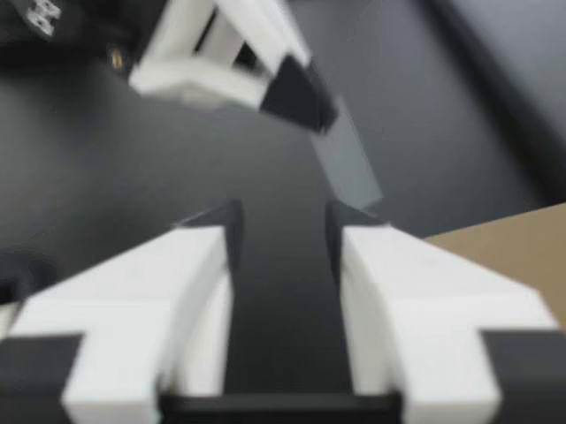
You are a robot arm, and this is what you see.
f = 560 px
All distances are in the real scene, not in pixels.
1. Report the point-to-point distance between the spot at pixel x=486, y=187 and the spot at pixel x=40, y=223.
approx. 0.371 m
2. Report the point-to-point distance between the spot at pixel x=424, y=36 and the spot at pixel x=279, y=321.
approx. 0.366 m
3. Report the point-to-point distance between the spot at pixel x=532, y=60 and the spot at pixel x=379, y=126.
approx. 0.198 m
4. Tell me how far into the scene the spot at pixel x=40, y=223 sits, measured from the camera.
approx. 0.446 m
